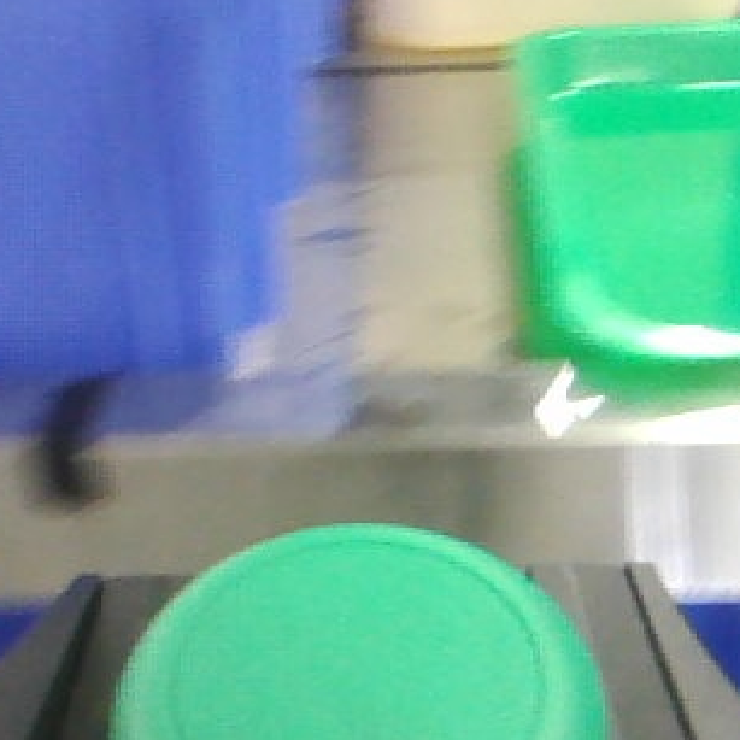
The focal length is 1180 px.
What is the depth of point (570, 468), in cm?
32.5
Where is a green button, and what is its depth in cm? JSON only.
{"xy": [360, 714], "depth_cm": 8.5}
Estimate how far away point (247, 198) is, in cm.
36.6
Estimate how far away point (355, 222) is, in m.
0.50
